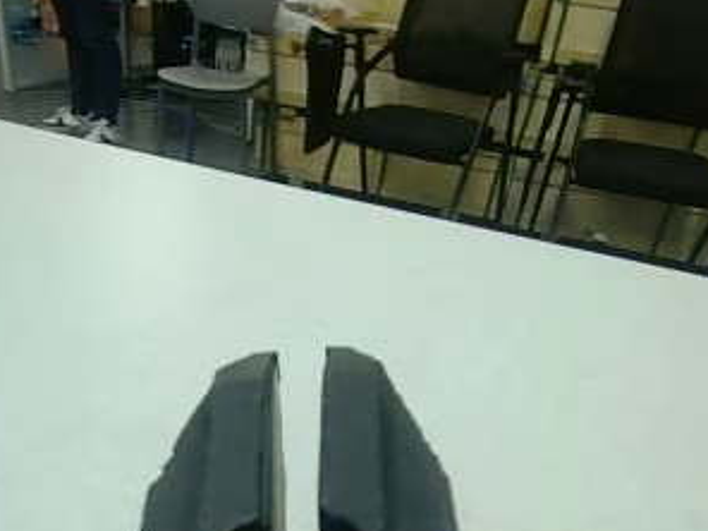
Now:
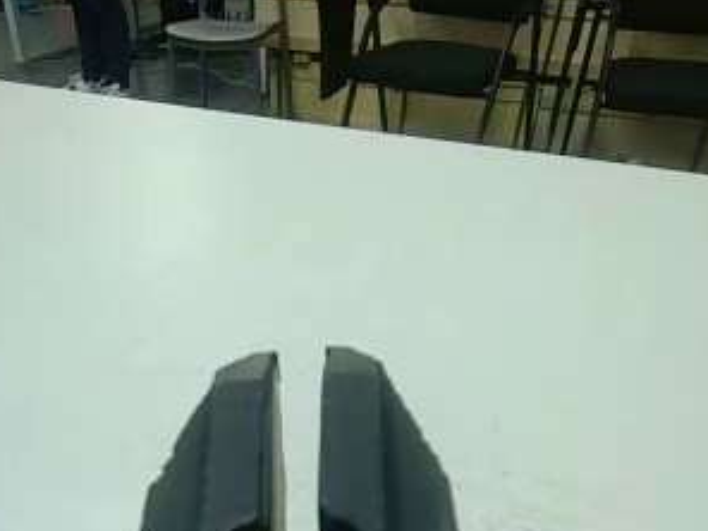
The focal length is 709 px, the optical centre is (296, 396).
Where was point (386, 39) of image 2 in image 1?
[370, 102]
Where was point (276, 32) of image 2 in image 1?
[264, 85]
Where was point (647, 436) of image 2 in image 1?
[612, 526]
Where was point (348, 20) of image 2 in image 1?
[335, 80]
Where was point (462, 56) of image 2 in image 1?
[442, 124]
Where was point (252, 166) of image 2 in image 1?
[240, 224]
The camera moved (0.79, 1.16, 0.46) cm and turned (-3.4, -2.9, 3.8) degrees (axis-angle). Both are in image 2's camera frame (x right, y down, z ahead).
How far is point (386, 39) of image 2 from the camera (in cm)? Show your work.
Same point in image 1: (370, 102)
Lens distortion: small
Corrected for the turn = (370, 102) rotated by (3.4, 2.9, -3.8) degrees = (387, 44)
Shift in y = 44 - 39 = 5 px, too small to triangulate
Depth: about 241.5 cm
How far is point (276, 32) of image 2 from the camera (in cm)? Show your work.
Same point in image 1: (264, 85)
Lens distortion: small
Corrected for the turn = (264, 85) rotated by (3.4, 2.9, -3.8) degrees = (277, 36)
Shift in y = 36 - 32 = 4 px, too small to triangulate
Depth: about 243.3 cm
